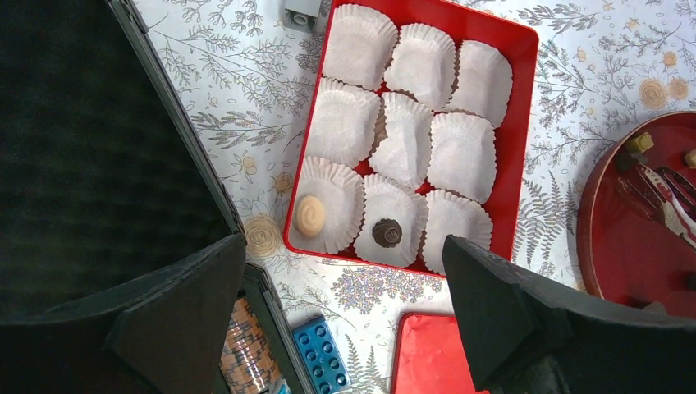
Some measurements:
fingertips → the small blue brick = 20.0 cm.
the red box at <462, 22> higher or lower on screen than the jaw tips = Higher.
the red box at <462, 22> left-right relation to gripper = Right.
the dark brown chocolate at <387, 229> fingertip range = 19.2 cm.
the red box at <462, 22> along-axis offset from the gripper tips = 27.7 cm.
